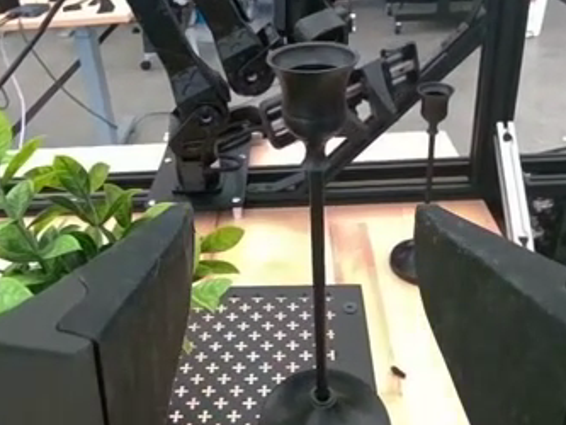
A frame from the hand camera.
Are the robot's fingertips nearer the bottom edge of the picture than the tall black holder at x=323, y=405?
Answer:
No.
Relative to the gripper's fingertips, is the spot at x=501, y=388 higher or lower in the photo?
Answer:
Lower.
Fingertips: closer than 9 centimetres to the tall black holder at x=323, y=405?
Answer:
No.
